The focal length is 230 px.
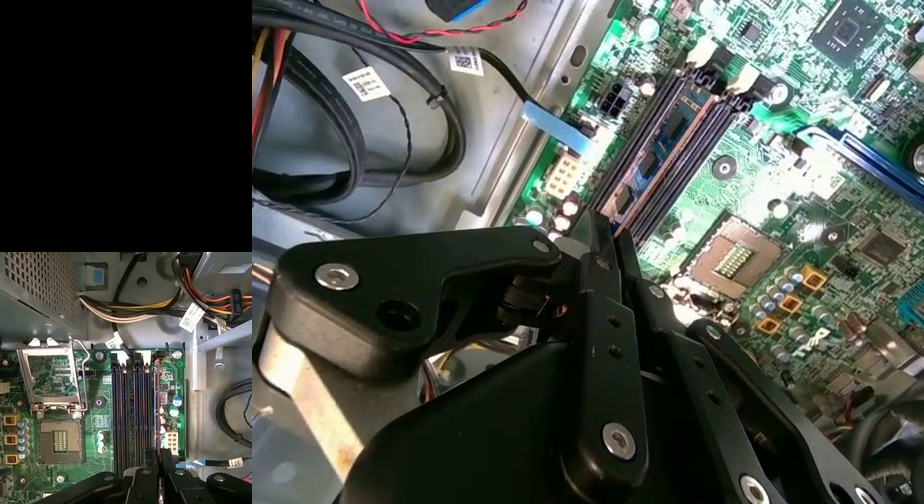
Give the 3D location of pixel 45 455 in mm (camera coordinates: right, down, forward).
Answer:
(-76, 73, 220)

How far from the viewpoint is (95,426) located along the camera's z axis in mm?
220

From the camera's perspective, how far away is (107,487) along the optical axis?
3.87 inches

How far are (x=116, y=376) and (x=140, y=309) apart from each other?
0.065m

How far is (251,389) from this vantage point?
0.207m

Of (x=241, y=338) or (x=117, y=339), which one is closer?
(x=241, y=338)

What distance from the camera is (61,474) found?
22.2 cm

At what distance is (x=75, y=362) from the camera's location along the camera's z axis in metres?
0.198

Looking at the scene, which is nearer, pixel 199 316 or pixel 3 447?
pixel 199 316

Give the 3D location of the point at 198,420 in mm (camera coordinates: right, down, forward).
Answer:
(73, 43, 226)

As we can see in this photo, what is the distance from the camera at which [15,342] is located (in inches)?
9.08

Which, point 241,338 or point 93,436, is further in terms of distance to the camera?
point 93,436

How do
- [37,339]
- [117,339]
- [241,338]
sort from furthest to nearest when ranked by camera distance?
[117,339], [37,339], [241,338]

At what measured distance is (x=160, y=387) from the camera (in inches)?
8.25

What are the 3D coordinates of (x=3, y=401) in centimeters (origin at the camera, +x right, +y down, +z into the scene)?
(-11.5, 2.2, 22.5)

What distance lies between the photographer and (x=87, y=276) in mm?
226

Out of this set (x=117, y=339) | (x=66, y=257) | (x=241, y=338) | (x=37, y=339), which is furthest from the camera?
(x=117, y=339)

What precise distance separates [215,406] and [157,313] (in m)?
0.108

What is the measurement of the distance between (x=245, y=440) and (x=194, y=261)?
164 mm

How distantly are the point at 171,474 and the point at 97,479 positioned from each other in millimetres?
38

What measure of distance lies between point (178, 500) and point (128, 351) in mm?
141

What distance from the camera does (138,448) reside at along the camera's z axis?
212 millimetres

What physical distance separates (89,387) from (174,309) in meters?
0.106
